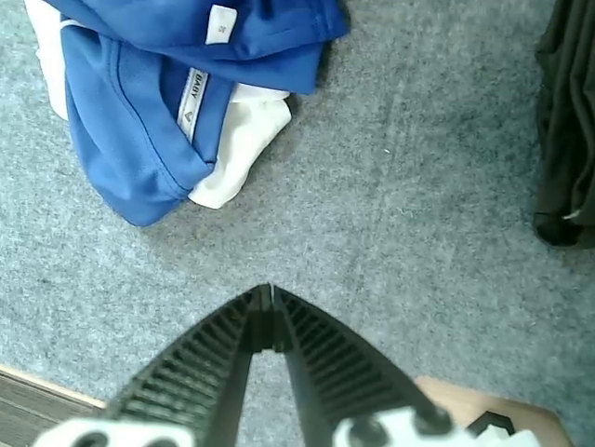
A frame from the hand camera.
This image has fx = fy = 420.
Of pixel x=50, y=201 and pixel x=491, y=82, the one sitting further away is pixel x=50, y=201.
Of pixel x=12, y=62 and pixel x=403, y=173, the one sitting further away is pixel x=12, y=62.
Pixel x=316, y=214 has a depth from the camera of 26.1 centimeters.
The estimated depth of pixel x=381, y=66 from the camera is 24.2 centimeters.
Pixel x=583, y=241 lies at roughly 22.7 centimeters from the camera.
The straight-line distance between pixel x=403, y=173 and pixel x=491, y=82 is 6.6 centimeters.
